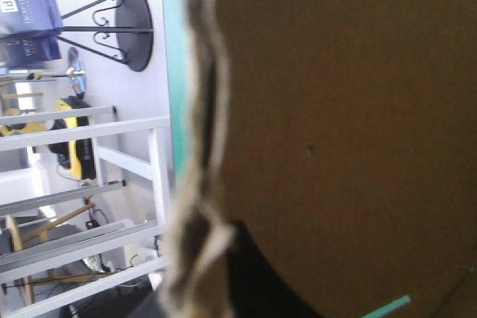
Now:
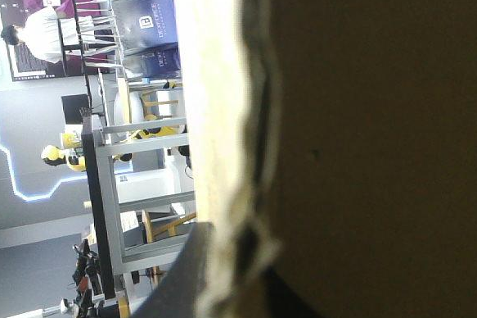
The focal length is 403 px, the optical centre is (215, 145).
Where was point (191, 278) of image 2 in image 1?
on the gripper
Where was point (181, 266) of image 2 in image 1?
on the gripper
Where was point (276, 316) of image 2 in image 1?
on the gripper
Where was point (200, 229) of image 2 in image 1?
on the gripper
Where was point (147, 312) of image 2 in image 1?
on the gripper
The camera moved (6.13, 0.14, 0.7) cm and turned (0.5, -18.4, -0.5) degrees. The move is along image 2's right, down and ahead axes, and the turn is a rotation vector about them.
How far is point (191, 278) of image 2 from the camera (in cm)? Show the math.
Same point in image 1: it moves with the camera, so can't triangulate
Depth by eye: about 8.6 cm
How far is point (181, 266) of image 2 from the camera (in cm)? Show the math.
Same point in image 1: it moves with the camera, so can't triangulate
Depth by eye: about 9.0 cm
